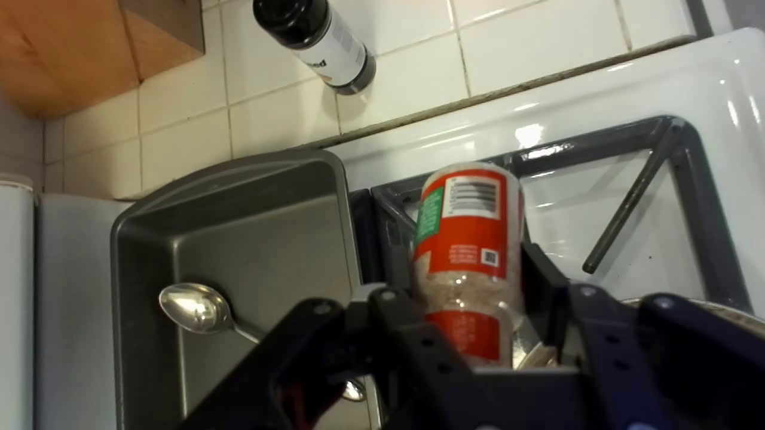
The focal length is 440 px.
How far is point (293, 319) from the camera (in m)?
0.112
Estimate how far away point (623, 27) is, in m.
0.308
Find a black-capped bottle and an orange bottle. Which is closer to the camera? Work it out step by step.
Black-capped bottle: at (338, 54), depth ≈ 31.8 cm
Orange bottle: at (465, 233), depth ≈ 15.3 cm
Comparison: 15.3 < 31.8
Answer: orange bottle
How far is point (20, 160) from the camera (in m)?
0.481
